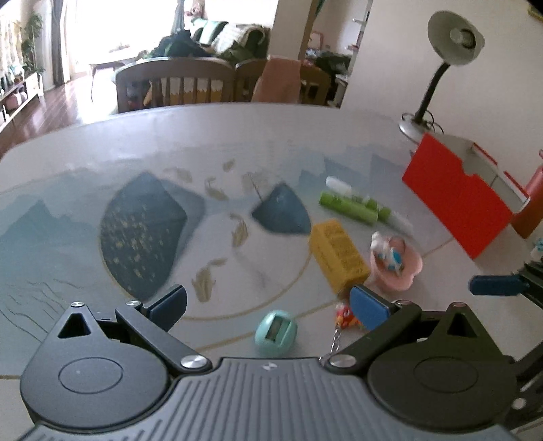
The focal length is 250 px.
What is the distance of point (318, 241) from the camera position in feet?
0.81

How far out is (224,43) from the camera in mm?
1727

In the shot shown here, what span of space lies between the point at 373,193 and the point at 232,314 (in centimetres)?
27.7

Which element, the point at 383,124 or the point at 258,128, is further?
the point at 383,124

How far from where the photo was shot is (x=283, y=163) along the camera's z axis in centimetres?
36.9

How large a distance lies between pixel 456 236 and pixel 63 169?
0.62 meters

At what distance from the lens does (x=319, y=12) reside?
11.437 feet

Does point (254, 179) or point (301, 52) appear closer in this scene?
point (254, 179)

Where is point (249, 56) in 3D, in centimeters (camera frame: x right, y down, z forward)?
(-13.9, -121.1, 152.2)

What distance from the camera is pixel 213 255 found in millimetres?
236

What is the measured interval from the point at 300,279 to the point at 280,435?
0.20 metres

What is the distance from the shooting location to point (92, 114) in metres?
1.98

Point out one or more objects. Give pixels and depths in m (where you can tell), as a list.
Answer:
- red open box [458, 196]: 0.311 m
- desk lamp [454, 34]
- teal egg-shaped gadget [275, 333]: 0.175 m

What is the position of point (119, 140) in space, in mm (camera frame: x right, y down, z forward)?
(-244, -139, 347)

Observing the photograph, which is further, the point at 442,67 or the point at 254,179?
the point at 442,67

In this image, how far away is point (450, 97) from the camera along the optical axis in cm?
64.7

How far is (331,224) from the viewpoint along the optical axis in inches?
9.88

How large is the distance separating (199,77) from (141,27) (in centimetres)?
377.8
